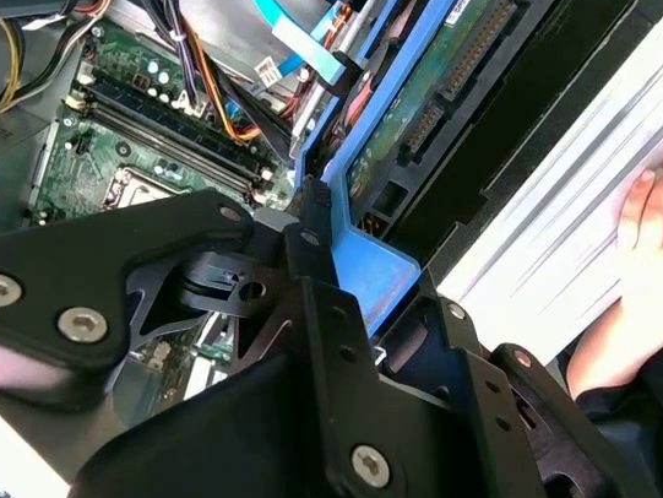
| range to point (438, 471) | 76 mm |
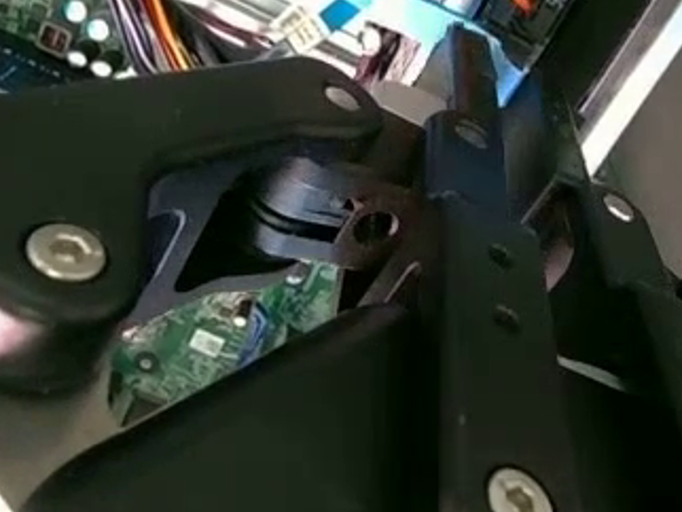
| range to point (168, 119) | 92 mm |
